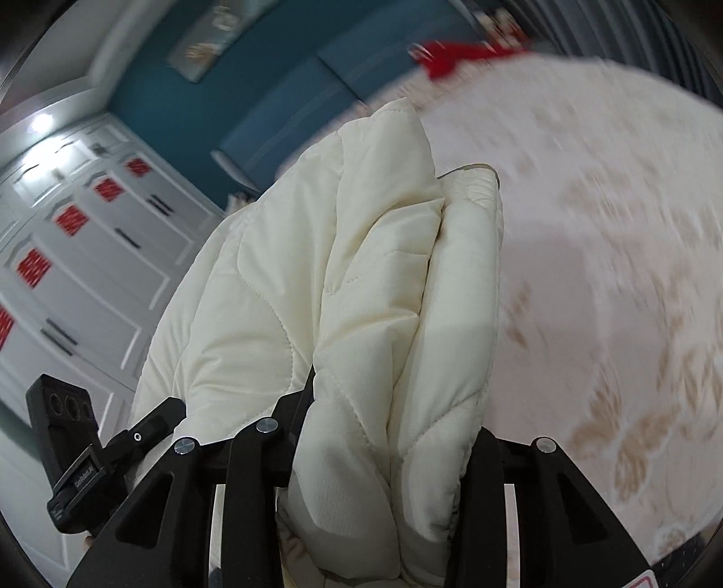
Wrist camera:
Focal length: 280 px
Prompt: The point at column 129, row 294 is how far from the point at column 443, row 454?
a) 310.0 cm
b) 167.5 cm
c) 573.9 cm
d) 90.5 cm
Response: b

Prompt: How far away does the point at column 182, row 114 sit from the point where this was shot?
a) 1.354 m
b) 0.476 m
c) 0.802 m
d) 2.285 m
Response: a

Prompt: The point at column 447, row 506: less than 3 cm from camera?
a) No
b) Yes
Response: a

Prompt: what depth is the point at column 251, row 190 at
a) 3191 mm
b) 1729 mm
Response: b

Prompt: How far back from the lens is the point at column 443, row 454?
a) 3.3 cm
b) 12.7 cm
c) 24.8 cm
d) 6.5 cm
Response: d

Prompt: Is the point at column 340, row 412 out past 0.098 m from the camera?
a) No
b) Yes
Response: a

